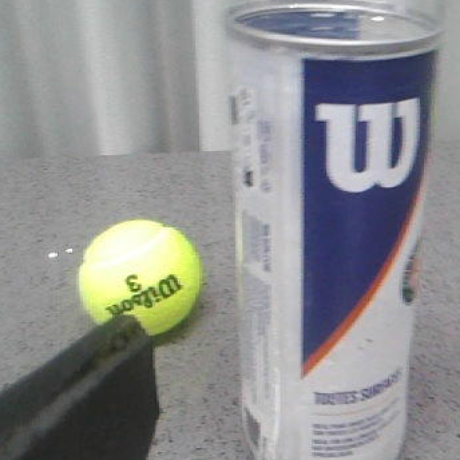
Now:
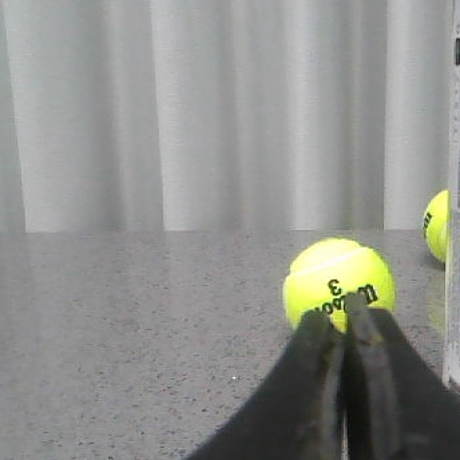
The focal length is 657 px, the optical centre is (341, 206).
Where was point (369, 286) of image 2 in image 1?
[173, 277]
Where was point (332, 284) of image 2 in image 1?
[130, 280]
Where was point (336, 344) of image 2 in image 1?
on the gripper
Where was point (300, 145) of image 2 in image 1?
[96, 66]
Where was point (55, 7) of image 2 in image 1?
out of view
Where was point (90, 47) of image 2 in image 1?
out of view
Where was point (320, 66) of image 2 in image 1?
out of view
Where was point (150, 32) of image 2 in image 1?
out of view
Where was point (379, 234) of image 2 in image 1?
[194, 160]
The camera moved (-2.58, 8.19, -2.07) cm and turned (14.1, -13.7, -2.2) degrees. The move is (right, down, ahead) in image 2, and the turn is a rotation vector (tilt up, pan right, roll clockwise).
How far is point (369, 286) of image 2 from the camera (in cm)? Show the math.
Match in image 1: (173, 277)
Lens distortion: small
With the camera's turn undone = (173, 277) rotated by (-14.1, 13.7, 2.2) degrees = (324, 440)
Shift in y = 440 - 286 = 154 px
Pixels from centre = 440 - 206 = 234 px
Depth = (focal length × move down - pixels from centre × move ahead) / shift = (657 × 8.19 - 234 × (-2.07)) / 154 = (5380.83 - (-484.38)) / 154 = 5865.21 / 154 = 38.1 cm
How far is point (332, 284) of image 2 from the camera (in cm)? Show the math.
Match in image 1: (130, 280)
Lens distortion: small
With the camera's turn undone = (130, 280) rotated by (-14.1, 13.7, 2.2) degrees = (282, 439)
Shift in y = 439 - 284 = 155 px
Pixels from centre = 439 - 206 = 233 px
Depth = (focal length × move down - pixels from centre × move ahead) / shift = (657 × 8.19 - 233 × (-2.07)) / 155 = (5380.83 - (-482.31)) / 155 = 5863.14 / 155 = 37.8 cm
